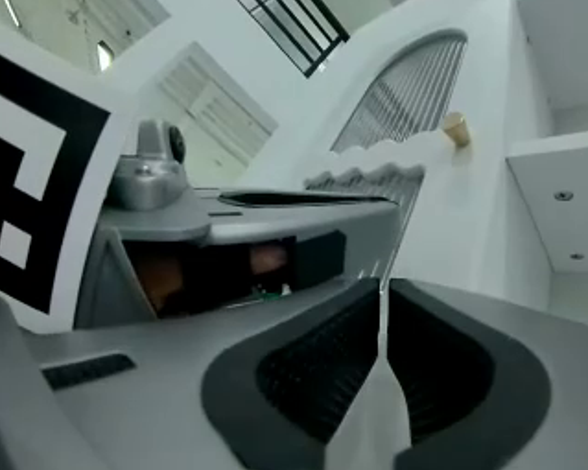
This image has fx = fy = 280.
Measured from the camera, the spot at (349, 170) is 0.29 m away.
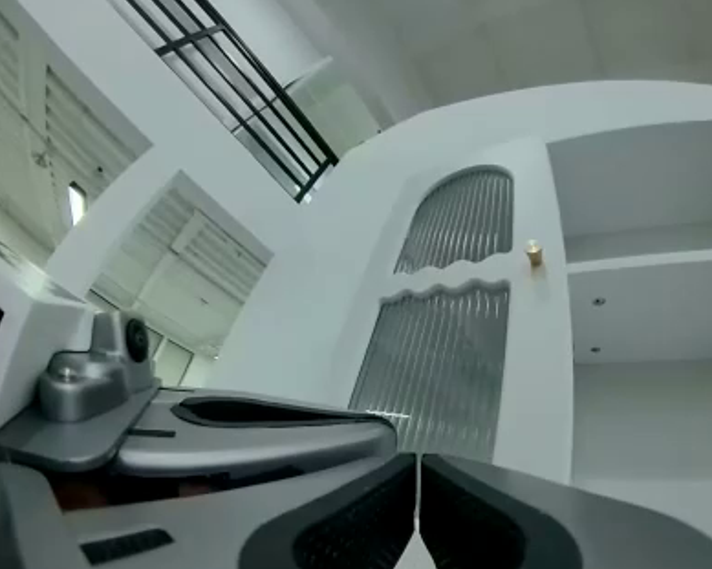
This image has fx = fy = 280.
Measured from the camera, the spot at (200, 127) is 1.58 m away.
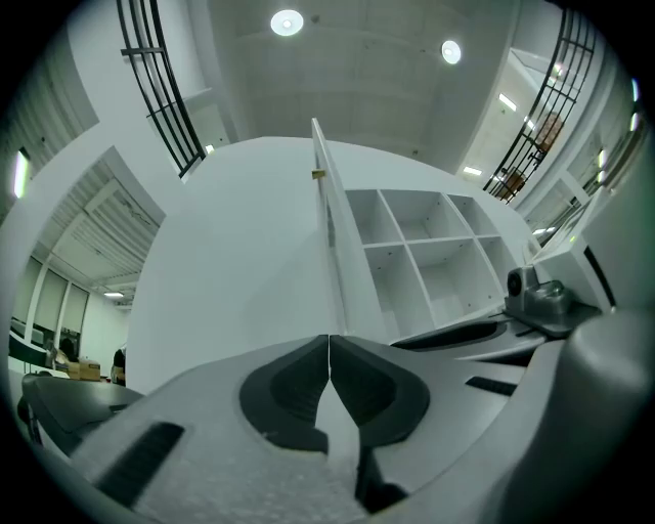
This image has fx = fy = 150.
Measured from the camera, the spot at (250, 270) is 0.72 m away.
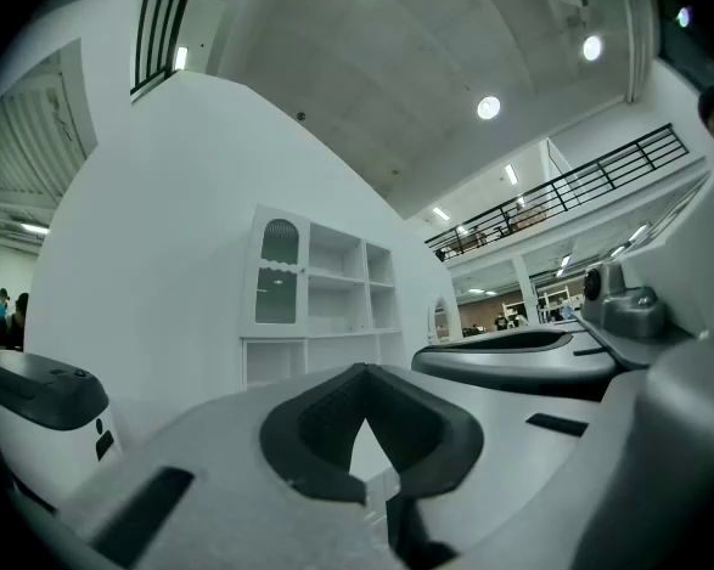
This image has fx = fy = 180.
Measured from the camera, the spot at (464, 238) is 4.39 m away.
